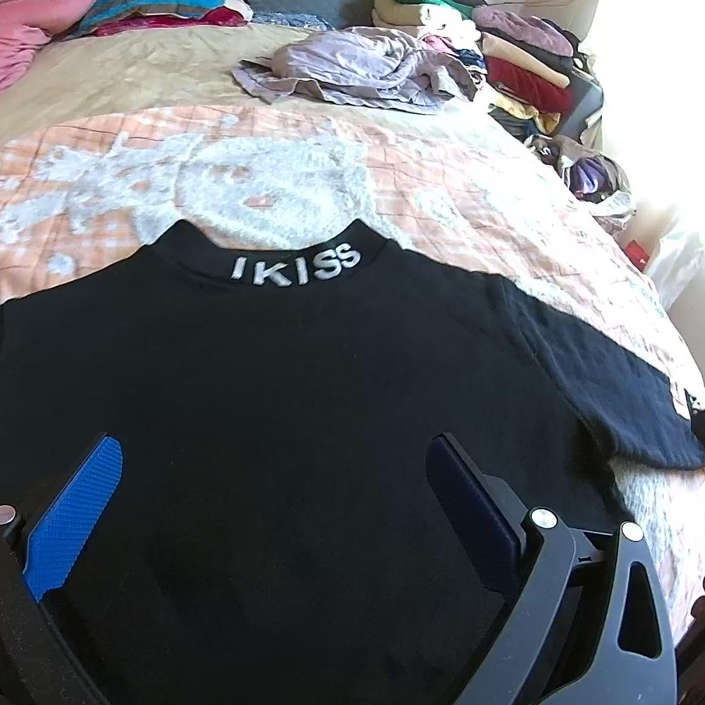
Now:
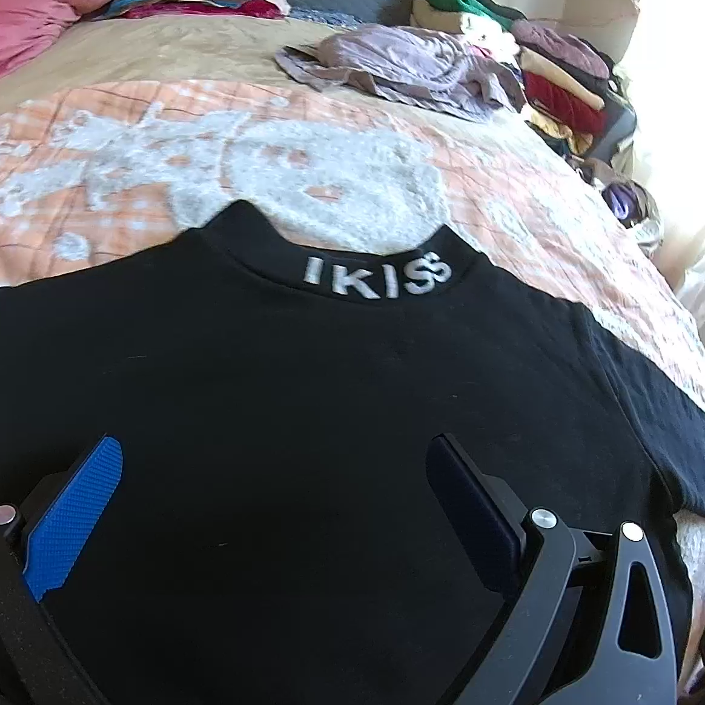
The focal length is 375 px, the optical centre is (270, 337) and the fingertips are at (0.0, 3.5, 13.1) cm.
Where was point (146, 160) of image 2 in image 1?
[116, 188]
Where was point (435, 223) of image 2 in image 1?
[356, 217]
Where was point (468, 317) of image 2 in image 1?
[377, 295]
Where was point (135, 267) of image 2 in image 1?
[106, 277]
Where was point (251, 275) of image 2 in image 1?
[194, 276]
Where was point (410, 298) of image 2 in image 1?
[320, 283]
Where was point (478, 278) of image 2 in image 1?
[388, 261]
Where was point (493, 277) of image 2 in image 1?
[404, 258]
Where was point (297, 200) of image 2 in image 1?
[235, 211]
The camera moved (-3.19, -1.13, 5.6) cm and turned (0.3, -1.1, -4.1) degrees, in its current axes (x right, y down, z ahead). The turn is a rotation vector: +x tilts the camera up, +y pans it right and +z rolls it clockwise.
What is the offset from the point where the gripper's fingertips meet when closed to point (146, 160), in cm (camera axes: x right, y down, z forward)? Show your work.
Match in image 1: (116, 188)
Lens distortion: too large to triangulate
Depth by eye ≈ 23.9 cm
Right of the camera ≈ -8.9 cm
Down from the camera ≈ -12.7 cm
Offset = (right, down, depth) - fingertips = (-8.9, -12.7, 23.9) - (0.0, 3.5, 13.1) = (-8.9, -16.2, 10.8) cm
Between the fingers? no
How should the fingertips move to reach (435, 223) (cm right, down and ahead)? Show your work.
Match in image 1: (356, 217)
Lens distortion: too large to triangulate
Depth by eye ≈ 24.7 cm
Right of the camera ≈ 12.1 cm
Down from the camera ≈ -8.4 cm
Offset = (right, down, depth) - fingertips = (12.1, -8.4, 24.7) - (0.0, 3.5, 13.1) = (12.1, -11.9, 11.6) cm
Between the fingers? no
